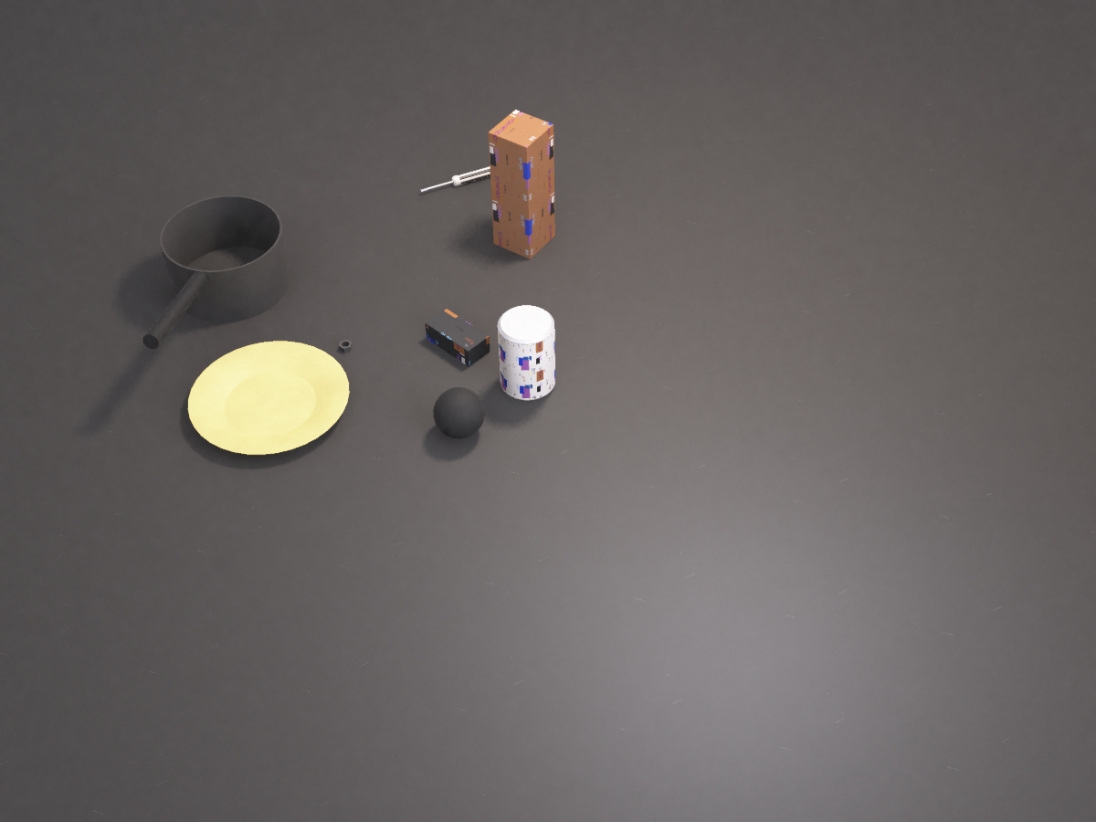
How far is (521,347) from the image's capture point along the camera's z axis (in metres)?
1.952

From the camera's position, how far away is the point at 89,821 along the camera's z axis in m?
1.599

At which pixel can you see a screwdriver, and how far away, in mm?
(466, 177), 2346 mm

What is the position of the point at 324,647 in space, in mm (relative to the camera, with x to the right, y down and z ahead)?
(-257, 271, 1751)

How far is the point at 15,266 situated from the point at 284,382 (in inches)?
19.58

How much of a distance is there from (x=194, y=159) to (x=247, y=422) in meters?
0.609

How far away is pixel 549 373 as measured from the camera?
78.90 inches

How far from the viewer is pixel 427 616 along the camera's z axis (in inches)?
70.03

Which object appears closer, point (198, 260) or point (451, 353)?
point (451, 353)

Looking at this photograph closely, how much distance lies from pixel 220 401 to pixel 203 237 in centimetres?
31.9

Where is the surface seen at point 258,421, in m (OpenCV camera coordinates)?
(-0.381, 0.014, 2.000)

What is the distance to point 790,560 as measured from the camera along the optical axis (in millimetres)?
1829

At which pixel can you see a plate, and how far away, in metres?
[268,397], 2.031 metres

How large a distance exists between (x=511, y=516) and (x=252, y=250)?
2.124 feet

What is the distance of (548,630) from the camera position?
5.782ft

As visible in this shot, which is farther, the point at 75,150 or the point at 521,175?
the point at 75,150

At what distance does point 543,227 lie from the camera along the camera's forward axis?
7.300ft

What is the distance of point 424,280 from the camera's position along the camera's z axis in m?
2.199

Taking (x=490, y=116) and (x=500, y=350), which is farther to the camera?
(x=490, y=116)
